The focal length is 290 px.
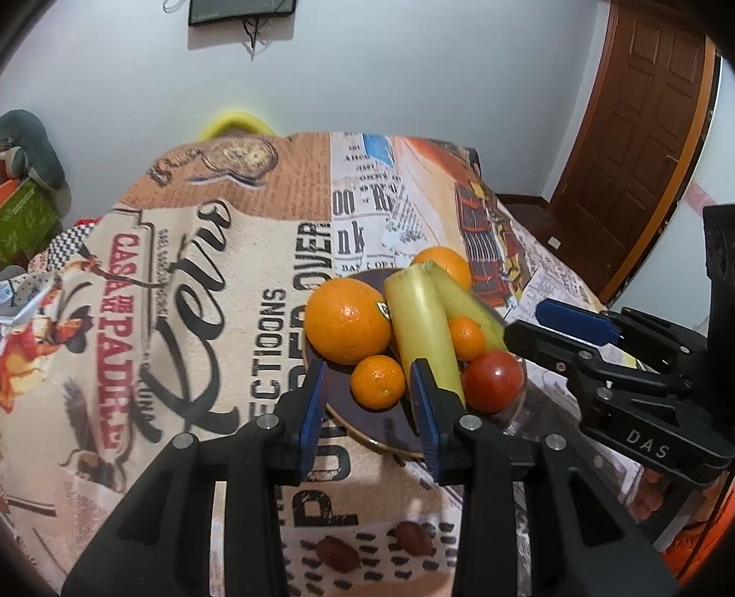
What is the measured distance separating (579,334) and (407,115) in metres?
1.342

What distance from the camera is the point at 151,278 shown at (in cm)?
24.5

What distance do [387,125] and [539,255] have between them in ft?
3.592

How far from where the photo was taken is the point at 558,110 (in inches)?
51.15

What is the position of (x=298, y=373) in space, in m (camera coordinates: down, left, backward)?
(0.058, 0.054, -0.214)

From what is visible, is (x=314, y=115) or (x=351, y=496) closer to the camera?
(x=351, y=496)

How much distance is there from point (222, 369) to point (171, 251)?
6.46 inches

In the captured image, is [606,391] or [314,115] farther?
[314,115]

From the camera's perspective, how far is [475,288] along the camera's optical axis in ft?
1.033

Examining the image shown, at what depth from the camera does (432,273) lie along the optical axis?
0.712ft

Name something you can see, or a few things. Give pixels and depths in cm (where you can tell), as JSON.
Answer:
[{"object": "wooden door", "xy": [644, 131]}, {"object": "dark round plate", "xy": [371, 433], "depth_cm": 17.0}, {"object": "printed newspaper-style cloth", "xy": [206, 296], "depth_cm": 24.4}, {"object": "red tomato", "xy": [493, 381], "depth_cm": 18.5}]

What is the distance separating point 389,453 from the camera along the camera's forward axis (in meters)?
0.182

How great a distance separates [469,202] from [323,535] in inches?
17.75

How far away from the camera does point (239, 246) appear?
302mm

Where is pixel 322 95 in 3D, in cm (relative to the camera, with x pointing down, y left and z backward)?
(-83.5, 19.1, -97.4)

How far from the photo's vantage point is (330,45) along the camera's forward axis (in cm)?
81.0

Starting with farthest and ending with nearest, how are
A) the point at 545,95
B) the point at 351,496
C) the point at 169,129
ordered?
1. the point at 545,95
2. the point at 169,129
3. the point at 351,496

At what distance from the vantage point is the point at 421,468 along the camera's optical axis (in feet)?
0.575
